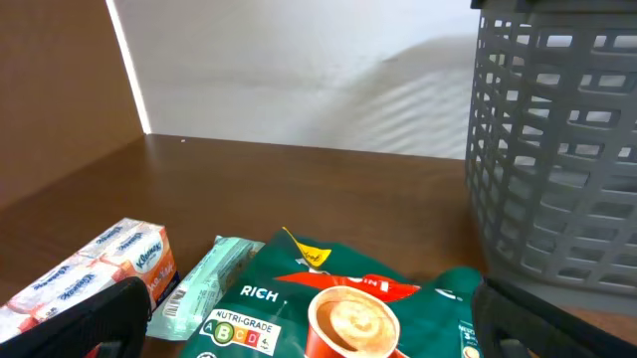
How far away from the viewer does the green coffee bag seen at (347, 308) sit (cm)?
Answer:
I'd estimate 20.7 centimeters.
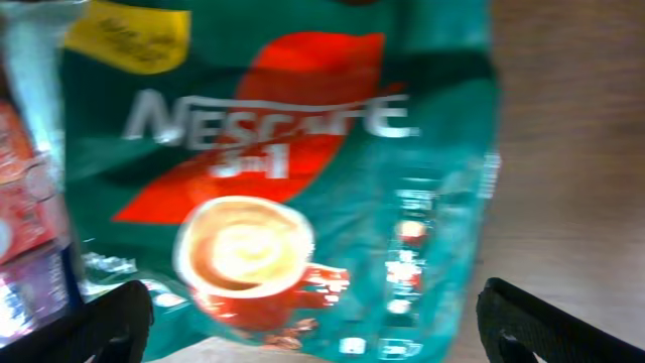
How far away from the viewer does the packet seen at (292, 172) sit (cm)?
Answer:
I'd estimate 14.0 centimeters.
